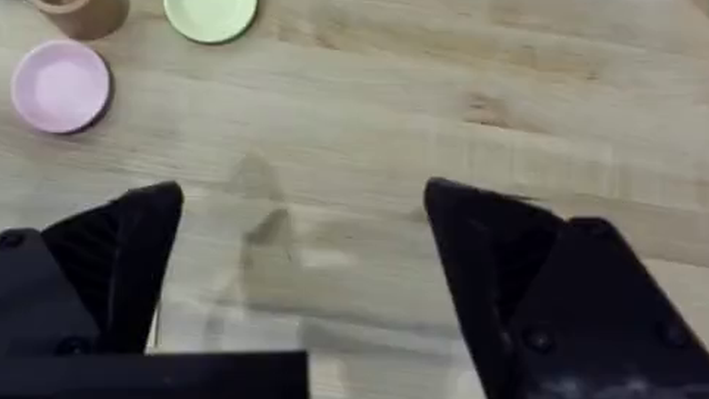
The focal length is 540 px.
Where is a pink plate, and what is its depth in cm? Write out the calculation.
Position in the image: (62, 74)
Endpoints: (26, 121), (95, 52)
Span in pixels = sqrt((95 - 26)**2 + (121 - 52)**2) = 98 px
Real span ~ 7.8 cm
Distance from the camera = focal length * real span / span in pixels = 540 * 7.8 / 98 = 43.0 cm
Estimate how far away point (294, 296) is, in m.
0.434
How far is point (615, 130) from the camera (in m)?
0.463
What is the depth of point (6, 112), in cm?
45.1
